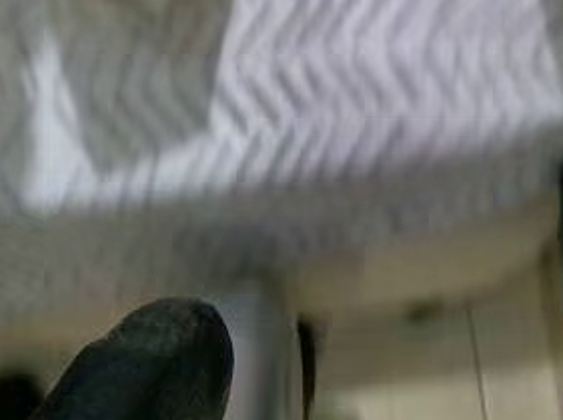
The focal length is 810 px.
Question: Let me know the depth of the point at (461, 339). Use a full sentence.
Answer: Measured from the camera, the point at (461, 339) is 32.3 in away.

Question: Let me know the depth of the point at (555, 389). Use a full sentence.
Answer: Measured from the camera, the point at (555, 389) is 31.1 in away.

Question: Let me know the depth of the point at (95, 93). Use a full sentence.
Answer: Measured from the camera, the point at (95, 93) is 17.1 in away.

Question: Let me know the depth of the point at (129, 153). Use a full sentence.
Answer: Measured from the camera, the point at (129, 153) is 16.9 in away.

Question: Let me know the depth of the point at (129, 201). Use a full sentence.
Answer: Measured from the camera, the point at (129, 201) is 17.1 in away.

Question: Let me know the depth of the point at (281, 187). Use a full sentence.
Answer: Measured from the camera, the point at (281, 187) is 16.9 in away.

